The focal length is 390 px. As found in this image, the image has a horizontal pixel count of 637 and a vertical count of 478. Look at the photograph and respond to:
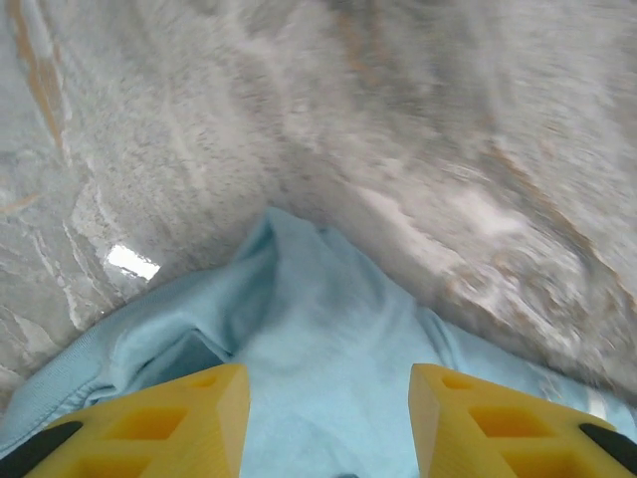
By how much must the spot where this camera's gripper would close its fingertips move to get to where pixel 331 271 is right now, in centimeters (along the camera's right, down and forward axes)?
(0.2, -2.2, 6.4)

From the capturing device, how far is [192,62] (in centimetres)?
14.1

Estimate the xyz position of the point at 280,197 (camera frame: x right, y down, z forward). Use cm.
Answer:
(-1.8, -1.7, 16.2)

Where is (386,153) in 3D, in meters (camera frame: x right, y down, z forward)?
(0.026, -0.035, 0.162)

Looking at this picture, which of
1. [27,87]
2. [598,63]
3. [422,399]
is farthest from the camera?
[598,63]

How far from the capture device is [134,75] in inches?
5.51

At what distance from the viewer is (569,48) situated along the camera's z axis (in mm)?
156

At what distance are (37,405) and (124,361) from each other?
5.5cm

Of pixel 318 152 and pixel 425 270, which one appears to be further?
pixel 425 270

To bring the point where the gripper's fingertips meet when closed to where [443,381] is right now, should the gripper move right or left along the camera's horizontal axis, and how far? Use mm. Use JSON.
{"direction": "right", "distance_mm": 23}

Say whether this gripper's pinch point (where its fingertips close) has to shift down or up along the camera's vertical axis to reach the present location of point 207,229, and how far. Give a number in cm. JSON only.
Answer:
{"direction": "up", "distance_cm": 3.9}

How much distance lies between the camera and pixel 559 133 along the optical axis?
16.8cm

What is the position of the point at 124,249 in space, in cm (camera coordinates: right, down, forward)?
(-8.2, 0.4, 16.1)

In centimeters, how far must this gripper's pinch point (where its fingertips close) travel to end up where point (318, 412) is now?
8.7

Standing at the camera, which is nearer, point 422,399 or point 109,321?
point 422,399

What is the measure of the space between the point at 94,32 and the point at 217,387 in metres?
0.130

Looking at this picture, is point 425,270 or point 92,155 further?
point 425,270

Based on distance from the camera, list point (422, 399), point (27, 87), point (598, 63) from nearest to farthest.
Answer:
point (422, 399) → point (27, 87) → point (598, 63)

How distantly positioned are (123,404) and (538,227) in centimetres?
18.1

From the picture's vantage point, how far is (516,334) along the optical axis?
0.663 feet

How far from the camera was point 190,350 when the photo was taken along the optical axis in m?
0.161

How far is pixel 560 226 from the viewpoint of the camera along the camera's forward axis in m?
0.184

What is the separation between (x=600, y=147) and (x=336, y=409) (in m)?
0.165

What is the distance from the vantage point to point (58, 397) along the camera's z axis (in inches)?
6.71

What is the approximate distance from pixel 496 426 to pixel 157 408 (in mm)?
62

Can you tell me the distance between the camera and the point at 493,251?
7.23 inches

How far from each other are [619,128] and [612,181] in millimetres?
24
